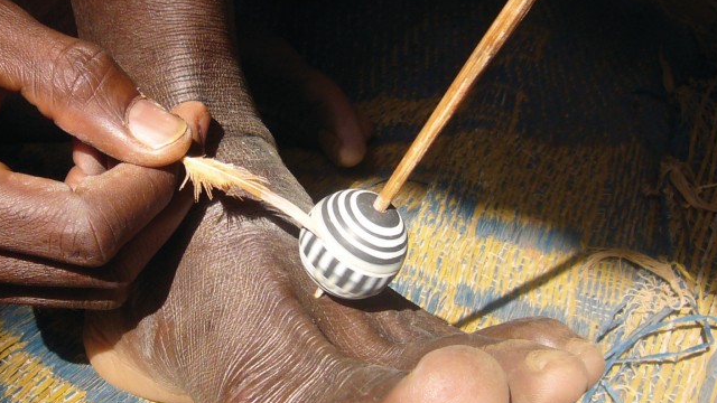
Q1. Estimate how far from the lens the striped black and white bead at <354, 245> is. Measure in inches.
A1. 13.1 in or so.

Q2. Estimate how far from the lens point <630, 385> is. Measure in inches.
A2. 16.5 in or so.

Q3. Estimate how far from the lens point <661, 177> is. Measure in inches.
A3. 19.3 in or so.

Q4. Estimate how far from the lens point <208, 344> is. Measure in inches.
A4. 14.7 in or so.

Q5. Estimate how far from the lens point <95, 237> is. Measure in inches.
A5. 12.7 in or so.

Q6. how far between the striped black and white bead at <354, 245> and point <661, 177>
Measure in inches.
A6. I'd say 9.5 in.

